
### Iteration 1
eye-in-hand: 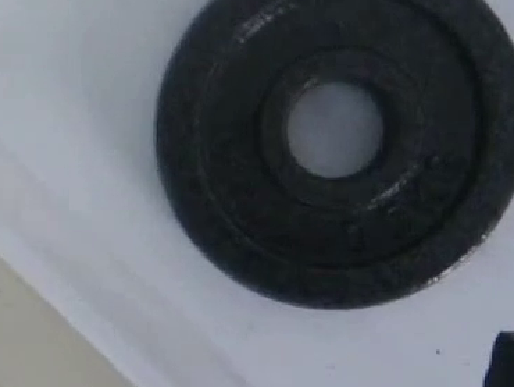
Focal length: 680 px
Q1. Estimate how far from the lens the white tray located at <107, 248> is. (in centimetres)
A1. 18.5 centimetres

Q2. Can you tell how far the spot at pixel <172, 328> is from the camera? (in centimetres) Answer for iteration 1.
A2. 18.6 centimetres

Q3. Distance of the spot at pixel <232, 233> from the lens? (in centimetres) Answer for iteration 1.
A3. 17.4 centimetres


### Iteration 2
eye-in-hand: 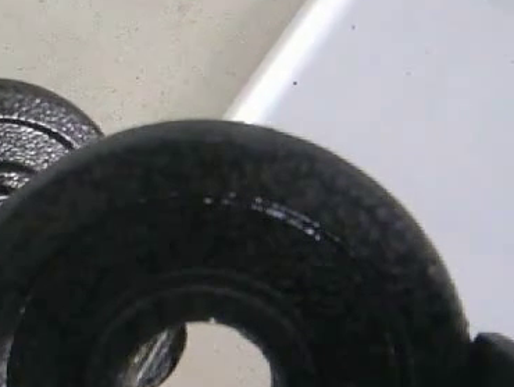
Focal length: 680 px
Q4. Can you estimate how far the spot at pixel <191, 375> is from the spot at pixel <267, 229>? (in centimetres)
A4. 28.3 centimetres

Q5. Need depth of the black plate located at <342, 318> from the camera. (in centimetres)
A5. 10.5 centimetres

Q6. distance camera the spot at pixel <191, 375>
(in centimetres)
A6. 36.7 centimetres

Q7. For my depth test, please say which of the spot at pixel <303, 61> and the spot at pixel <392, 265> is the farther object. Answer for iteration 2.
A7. the spot at pixel <303, 61>


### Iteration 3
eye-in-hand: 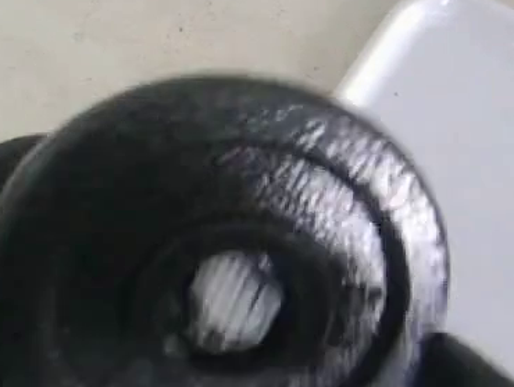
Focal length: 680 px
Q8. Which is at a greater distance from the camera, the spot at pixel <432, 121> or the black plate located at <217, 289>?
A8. the spot at pixel <432, 121>

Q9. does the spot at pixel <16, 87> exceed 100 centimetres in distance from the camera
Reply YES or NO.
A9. NO


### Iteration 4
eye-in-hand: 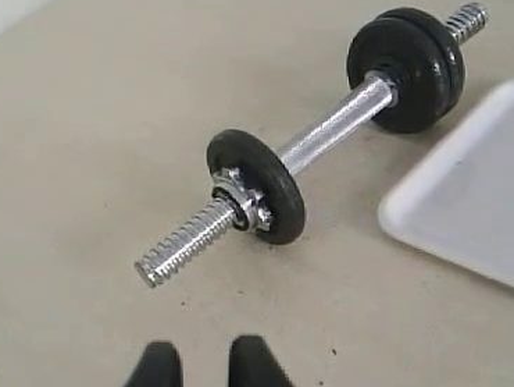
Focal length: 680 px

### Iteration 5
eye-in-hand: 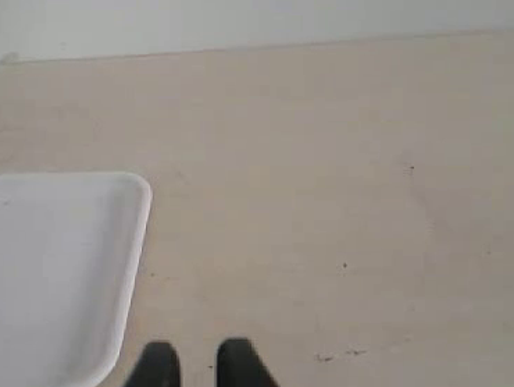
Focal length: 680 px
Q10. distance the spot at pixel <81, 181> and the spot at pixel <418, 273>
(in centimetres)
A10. 23.3 centimetres

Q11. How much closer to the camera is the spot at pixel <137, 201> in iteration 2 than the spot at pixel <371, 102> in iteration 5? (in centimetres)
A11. 45.5 centimetres

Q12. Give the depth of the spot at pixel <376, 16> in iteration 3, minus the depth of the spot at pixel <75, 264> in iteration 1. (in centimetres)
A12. 20.2 centimetres

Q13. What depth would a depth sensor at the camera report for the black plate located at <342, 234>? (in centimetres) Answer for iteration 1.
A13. 17.4 centimetres

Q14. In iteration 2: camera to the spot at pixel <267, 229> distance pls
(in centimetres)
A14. 10.2 centimetres

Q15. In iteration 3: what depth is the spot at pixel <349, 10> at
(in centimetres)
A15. 38.9 centimetres

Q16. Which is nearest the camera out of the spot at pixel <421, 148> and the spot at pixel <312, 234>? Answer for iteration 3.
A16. the spot at pixel <312, 234>

